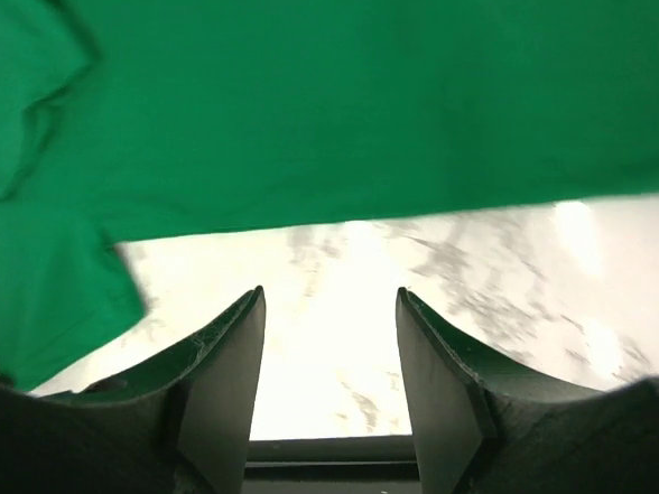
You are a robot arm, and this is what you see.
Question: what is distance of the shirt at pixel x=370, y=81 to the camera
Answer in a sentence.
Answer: I'd estimate 0.248 m.

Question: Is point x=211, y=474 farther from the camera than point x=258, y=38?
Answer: No

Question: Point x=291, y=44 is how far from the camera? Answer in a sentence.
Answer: It's 0.257 m away.

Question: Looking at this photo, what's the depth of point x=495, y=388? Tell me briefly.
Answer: Roughly 0.070 m.

